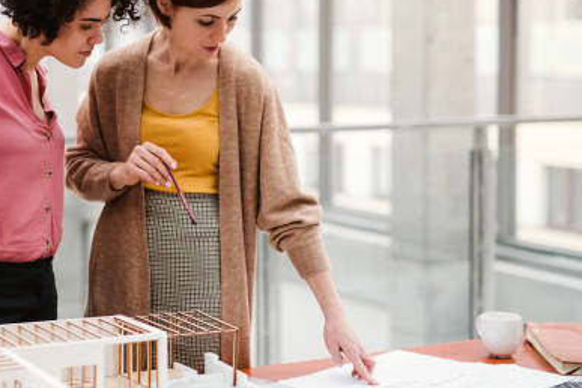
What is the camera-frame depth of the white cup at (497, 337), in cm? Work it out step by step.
Edge pixels: (475, 330), (524, 330)
Physical span parallel to the image plane ≈ 8.8 cm
Span in the image = 524 - 475 = 49 px
Focal length ≈ 1010 px
Depth = focal length · physical span / span in the image = 1010 · 8.8 / 49 = 181.4 cm
